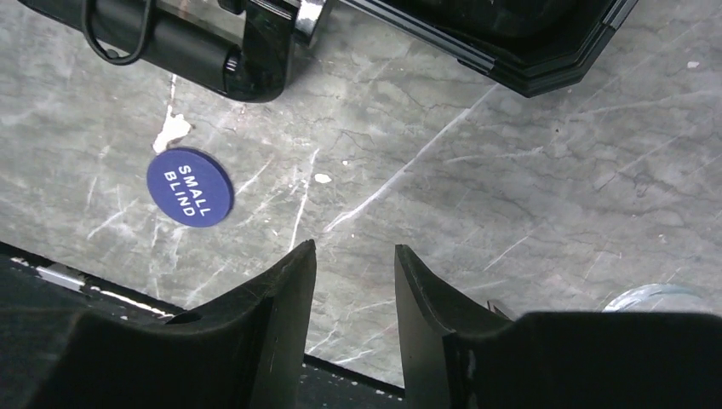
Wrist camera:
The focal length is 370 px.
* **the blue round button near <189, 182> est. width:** 0.048 metres.
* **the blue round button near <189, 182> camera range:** 0.203 metres.
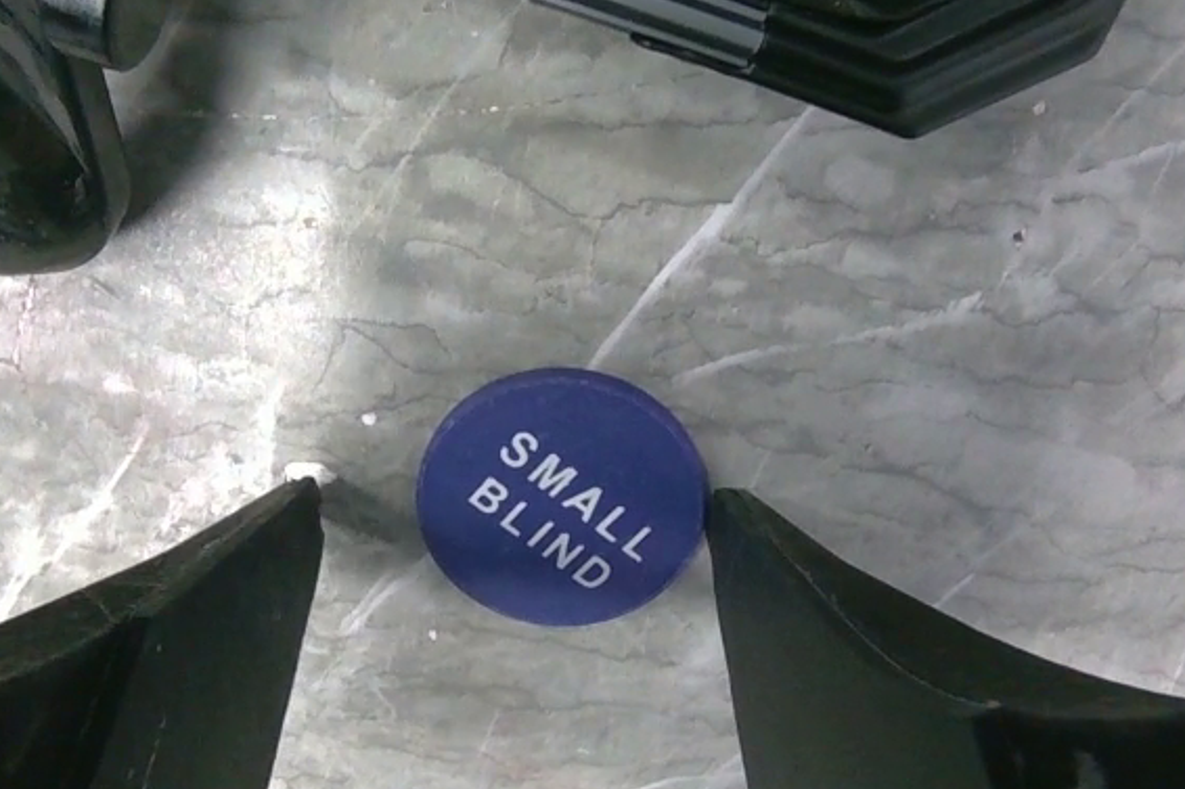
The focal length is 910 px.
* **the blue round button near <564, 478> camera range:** 0.146 metres.
